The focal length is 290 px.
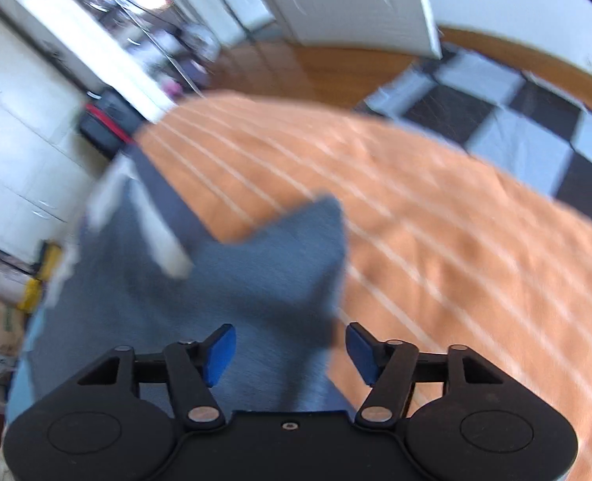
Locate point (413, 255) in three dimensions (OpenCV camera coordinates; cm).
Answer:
(7.4, 0.9, 17.5)

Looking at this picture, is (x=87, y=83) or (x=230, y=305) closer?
(x=230, y=305)

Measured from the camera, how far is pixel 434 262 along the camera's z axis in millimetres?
167

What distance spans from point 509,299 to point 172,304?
248 millimetres

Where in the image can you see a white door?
(355, 13)

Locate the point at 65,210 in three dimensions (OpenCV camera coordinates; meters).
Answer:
(-1.433, -0.221, 1.412)

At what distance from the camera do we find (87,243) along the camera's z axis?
1.310 feet

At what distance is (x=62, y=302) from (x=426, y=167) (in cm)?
55.1

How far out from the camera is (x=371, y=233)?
7.65 inches

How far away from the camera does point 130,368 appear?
0.227ft

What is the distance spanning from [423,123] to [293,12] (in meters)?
0.998

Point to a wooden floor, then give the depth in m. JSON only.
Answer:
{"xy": [313, 68], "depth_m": 1.173}

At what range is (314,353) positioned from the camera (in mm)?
166

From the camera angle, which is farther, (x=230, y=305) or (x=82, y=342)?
(x=82, y=342)

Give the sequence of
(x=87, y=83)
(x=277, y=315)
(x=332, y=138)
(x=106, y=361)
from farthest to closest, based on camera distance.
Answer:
(x=87, y=83) > (x=332, y=138) > (x=277, y=315) > (x=106, y=361)

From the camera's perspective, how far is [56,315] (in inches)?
14.66

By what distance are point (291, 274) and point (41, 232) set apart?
6.301 ft

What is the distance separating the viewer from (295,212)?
202mm

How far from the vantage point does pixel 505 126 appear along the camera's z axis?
0.625m
